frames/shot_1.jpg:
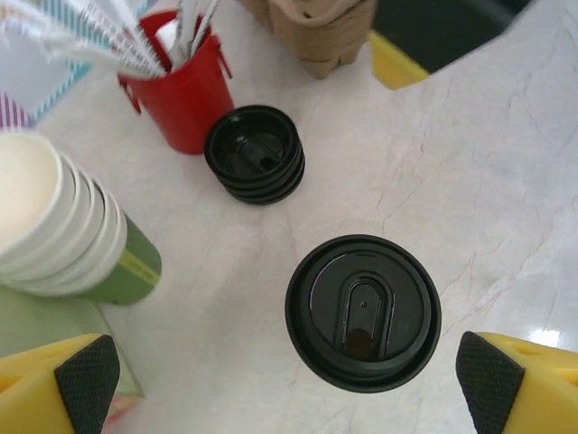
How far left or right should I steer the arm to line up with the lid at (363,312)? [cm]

For the lid at (363,312): 4.4 centimeters to the right.

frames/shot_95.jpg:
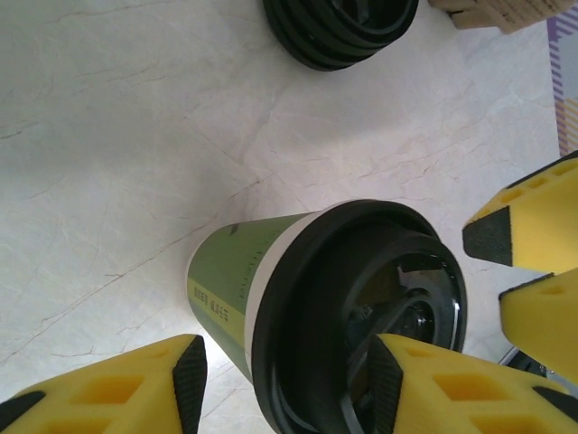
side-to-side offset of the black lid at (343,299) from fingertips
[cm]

Estimate: 1.5 centimeters to the right.

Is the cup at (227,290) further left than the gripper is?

yes

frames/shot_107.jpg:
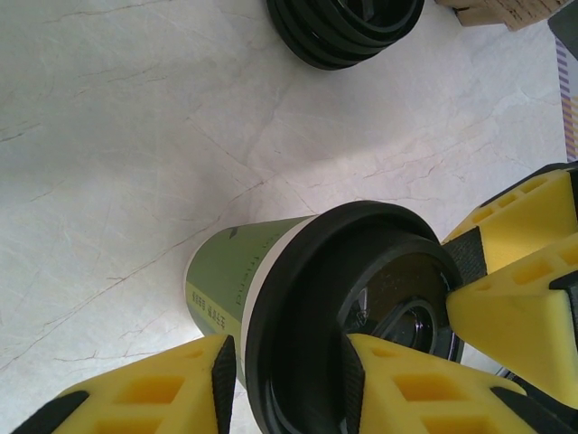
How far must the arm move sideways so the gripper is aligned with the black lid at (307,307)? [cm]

Something like 0.6 centimeters to the right.

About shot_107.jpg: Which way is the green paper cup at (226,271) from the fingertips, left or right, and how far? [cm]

Best guess: 2.3 centimeters to the left.

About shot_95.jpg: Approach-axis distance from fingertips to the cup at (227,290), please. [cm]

Approximately 4.0 centimeters.

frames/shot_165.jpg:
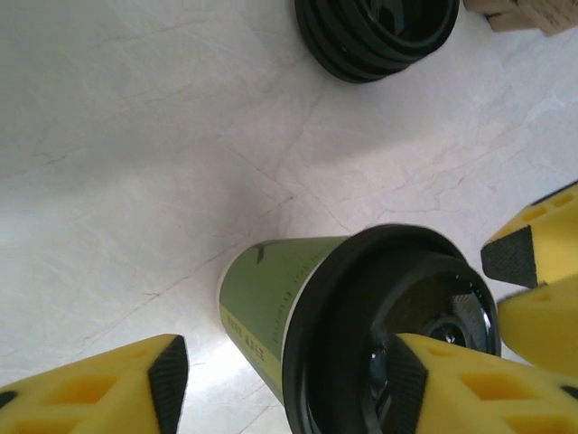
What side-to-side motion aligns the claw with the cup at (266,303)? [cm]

About 0.7 centimeters to the left, I think.

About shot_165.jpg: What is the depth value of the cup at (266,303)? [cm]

About 13.3 centimeters from the camera.

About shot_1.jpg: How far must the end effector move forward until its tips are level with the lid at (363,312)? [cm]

About 8.7 centimeters, forward only.

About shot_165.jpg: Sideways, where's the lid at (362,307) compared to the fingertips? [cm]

2.1 centimeters to the right, roughly.

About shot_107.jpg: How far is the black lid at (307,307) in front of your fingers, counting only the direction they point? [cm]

Roughly 0.7 centimeters ahead of the tips.

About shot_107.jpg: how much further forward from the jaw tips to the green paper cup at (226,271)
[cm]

Around 4.8 centimeters to go.

